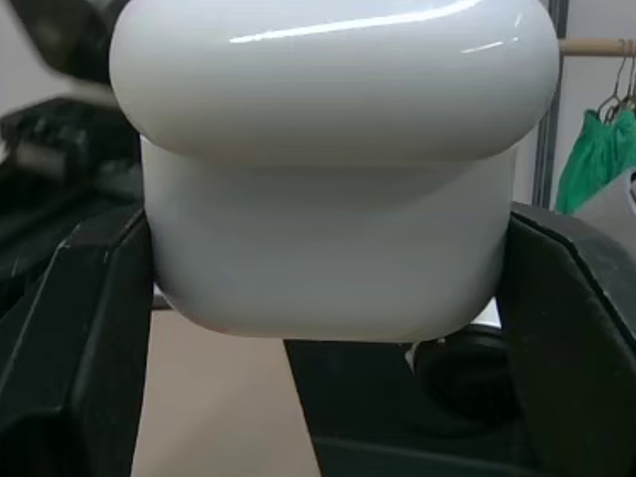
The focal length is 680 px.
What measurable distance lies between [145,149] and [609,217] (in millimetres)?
268

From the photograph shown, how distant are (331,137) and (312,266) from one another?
22 millimetres

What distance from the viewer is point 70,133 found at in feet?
0.587

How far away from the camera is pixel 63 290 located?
0.237ft

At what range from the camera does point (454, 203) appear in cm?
8.7

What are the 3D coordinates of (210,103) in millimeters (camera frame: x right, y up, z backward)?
(-12, 15, -74)

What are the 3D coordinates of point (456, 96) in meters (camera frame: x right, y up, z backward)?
(0.015, 0.016, -0.074)

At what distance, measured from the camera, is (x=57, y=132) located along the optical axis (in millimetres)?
180

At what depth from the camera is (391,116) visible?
75 mm

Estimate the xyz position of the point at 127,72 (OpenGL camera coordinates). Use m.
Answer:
(-0.022, 0.020, -0.076)

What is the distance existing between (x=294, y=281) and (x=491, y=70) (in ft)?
0.126

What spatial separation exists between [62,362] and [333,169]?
0.134 feet

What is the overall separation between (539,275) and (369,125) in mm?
30

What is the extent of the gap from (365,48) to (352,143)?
11 millimetres

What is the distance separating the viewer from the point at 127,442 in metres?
0.077

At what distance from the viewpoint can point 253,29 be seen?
7.3 centimetres

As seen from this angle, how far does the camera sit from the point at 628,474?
0.220 ft

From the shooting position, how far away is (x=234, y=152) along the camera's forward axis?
0.079 metres
